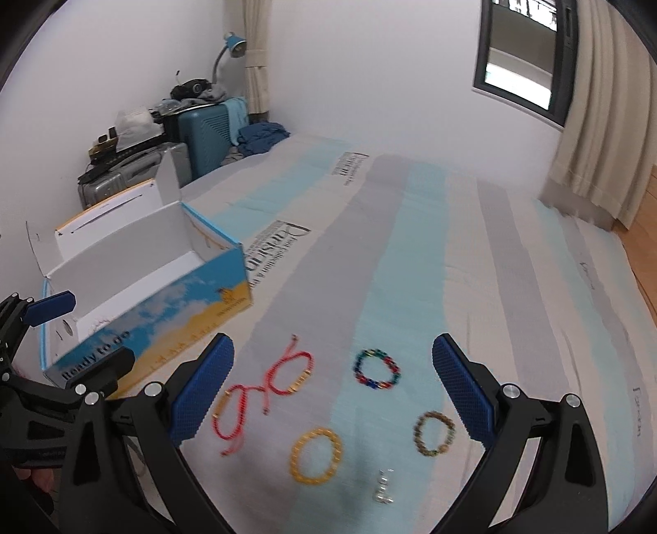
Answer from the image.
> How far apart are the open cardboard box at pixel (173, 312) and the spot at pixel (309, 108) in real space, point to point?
Around 44.3 inches, point to point.
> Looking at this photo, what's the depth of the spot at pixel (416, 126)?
Close to 37.1 inches.
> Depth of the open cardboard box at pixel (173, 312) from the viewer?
Estimated at 10.9 inches.
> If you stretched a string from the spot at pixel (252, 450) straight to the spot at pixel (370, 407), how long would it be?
Straight line: 6.2 inches.
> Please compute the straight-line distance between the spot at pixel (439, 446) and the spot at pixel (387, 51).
My estimate is 50.3 inches.
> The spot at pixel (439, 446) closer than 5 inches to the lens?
no
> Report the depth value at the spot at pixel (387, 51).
I'd say 30.5 inches.
